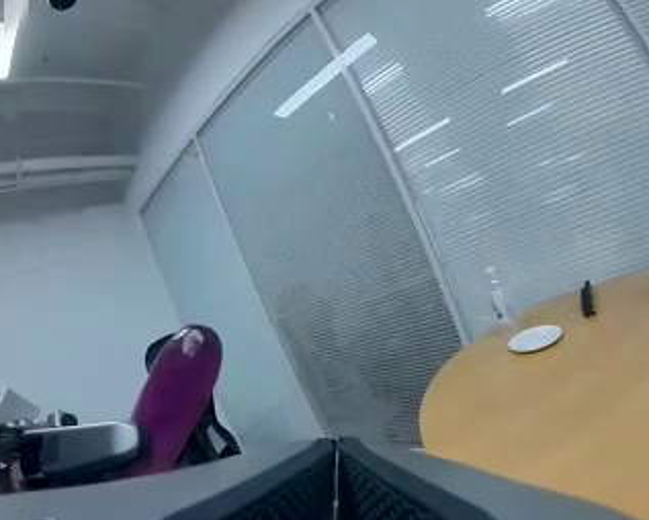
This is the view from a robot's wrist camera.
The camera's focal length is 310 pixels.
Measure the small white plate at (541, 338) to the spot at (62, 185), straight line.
11.5 feet

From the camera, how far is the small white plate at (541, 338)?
2.4 feet

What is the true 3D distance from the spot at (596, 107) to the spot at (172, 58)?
8.6 feet

